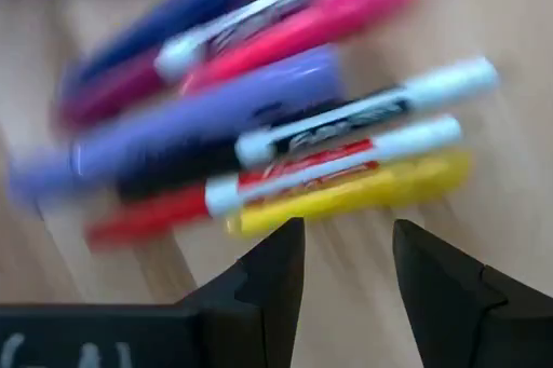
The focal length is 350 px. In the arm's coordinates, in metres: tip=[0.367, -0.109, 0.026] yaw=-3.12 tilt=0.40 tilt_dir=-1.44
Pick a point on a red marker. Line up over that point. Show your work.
Red marker: at (228, 191)
Going straight down, the gripper lands at: (353, 230)
Offset right in the picture ≈ -0.044 m
Offset up in the picture ≈ 0.015 m
Picture right, in the arm's axes = (cos(yaw), sin(yaw)) = (cos(-3.12), sin(-3.12)) = (-1.000, -0.022)
Picture up, in the arm's axes = (-sin(yaw), cos(yaw)) = (0.022, -1.000)
Move = offset right * picture right + offset up * picture up = -0.044 * (-1.000, -0.022) + 0.015 * (0.022, -1.000) = (0.044, -0.014) m
Target = tip + move = (0.367, -0.109) + (0.044, -0.014) = (0.411, -0.123) m
Length of the move = sqrt(0.044^2 + (-0.014)^2) = 0.046 m
Already lined up (within 0.02 m)? 0.046 >= 0.02, so no
